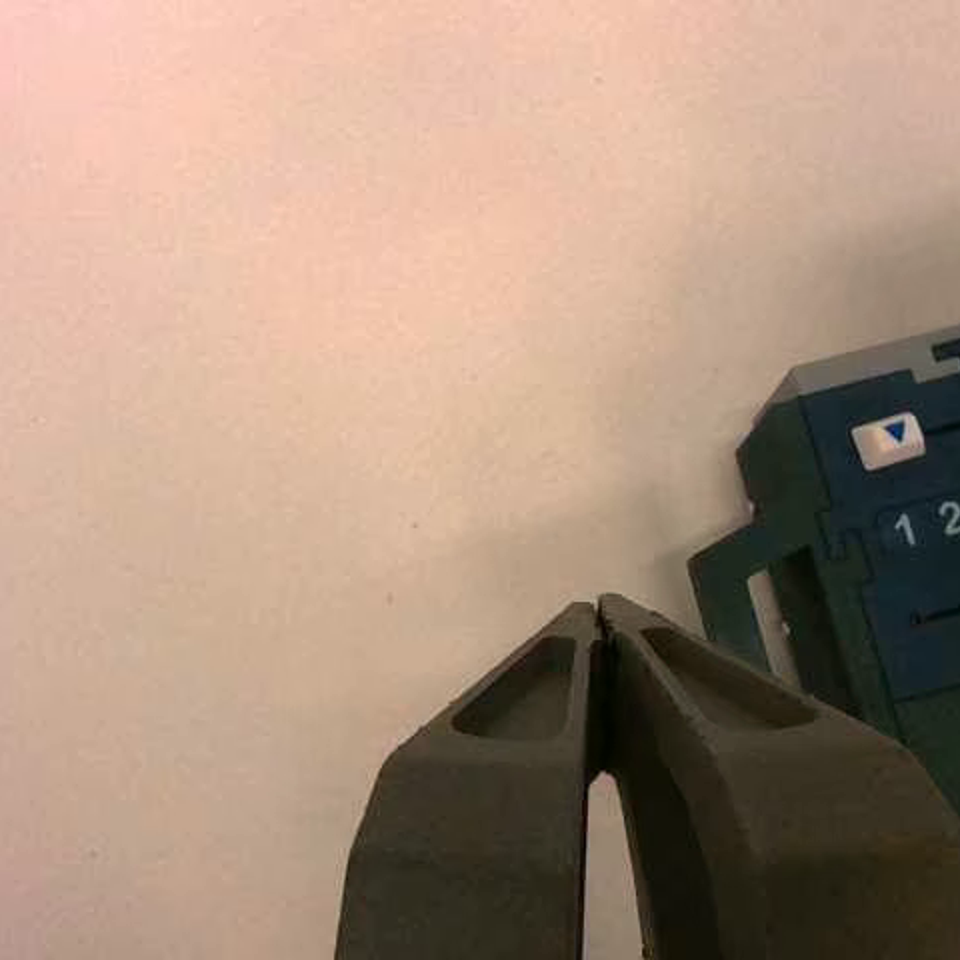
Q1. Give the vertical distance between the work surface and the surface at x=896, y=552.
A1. roughly 8.9 cm

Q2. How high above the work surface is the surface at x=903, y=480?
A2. roughly 8.9 cm

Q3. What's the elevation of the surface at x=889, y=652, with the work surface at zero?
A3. roughly 8.9 cm

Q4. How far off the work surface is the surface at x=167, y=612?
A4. roughly 0.0 cm

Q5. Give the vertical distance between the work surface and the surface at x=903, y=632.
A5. roughly 8.9 cm

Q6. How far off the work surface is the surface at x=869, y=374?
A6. roughly 8.8 cm

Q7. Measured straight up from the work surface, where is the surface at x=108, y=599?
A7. roughly 0.0 cm

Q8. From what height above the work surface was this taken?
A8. roughly 36.7 cm

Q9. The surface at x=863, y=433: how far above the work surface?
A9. roughly 9.0 cm

